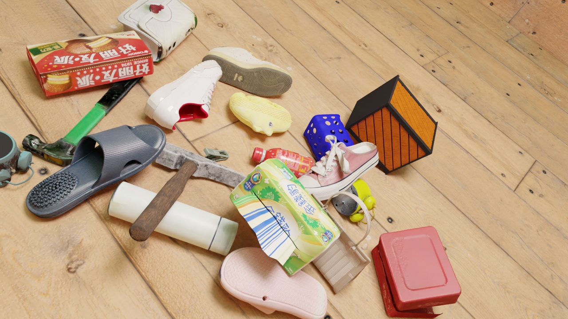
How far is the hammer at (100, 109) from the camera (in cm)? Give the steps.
Edges: (23, 149), (141, 78)
True size across the line of sight ≈ 29.4 cm
Size in the image = √((141 − 23)² + (149 − 78)²) = 138 px
Focal length ≈ 410 px
Depth = focal length × true size / size in the image = 410 × 29.4 / 138 = 87.3 cm
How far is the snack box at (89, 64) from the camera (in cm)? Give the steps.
Edges: (34, 73), (150, 49)
True size across the line of sight ≈ 26.4 cm
Size in the image = √((150 − 34)² + (73 − 49)²) = 118 px
Depth = focal length × true size / size in the image = 410 × 26.4 / 118 = 91.7 cm
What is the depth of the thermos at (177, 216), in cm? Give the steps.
Edges: (112, 196), (234, 239)
True size across the line of sight ≈ 24.1 cm
Size in the image = √((234 − 112)² + (239 − 196)²) = 129 px
Depth = focal length × true size / size in the image = 410 × 24.1 / 129 = 76.6 cm
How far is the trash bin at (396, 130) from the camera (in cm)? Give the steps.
Edges: (366, 94), (419, 159)
True size across the line of sight ≈ 21.8 cm
Size in the image = √((419 − 366)² + (159 − 94)²) = 84 px
Depth = focal length × true size / size in the image = 410 × 21.8 / 84 = 106.4 cm
